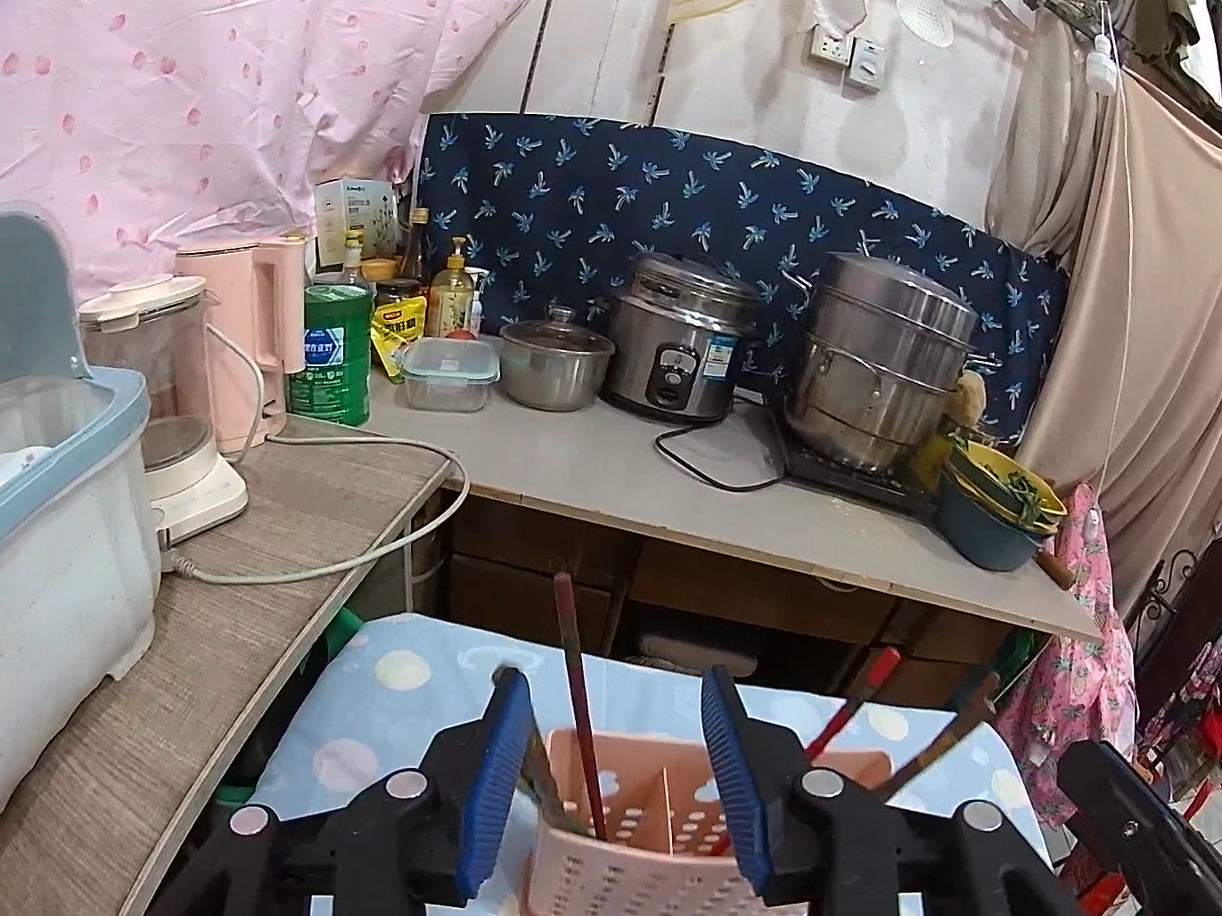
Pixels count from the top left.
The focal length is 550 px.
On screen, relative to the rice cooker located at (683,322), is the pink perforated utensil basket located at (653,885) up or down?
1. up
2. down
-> 2. down
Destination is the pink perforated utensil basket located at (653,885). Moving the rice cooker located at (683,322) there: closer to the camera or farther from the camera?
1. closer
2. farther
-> 1. closer
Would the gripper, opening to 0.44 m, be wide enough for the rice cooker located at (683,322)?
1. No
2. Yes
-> 2. Yes
